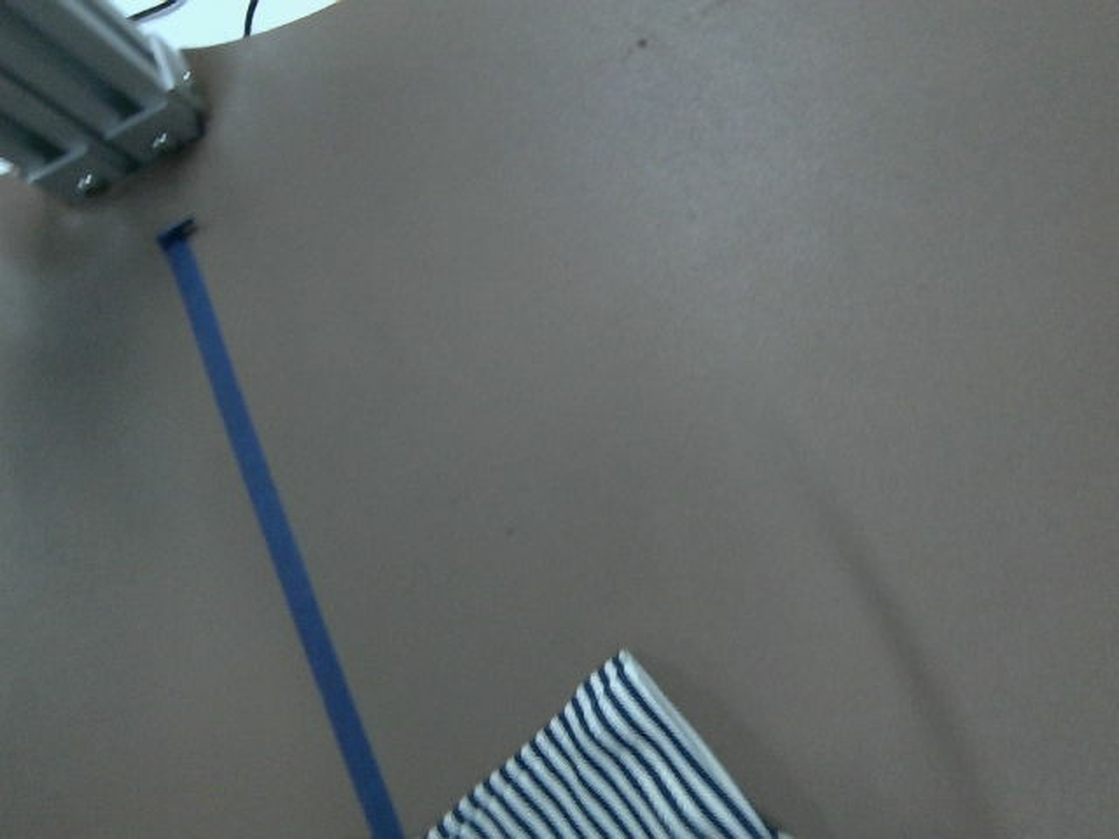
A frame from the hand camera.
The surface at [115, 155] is 1.7 cm above the table.
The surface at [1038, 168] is 0.0 cm above the table.
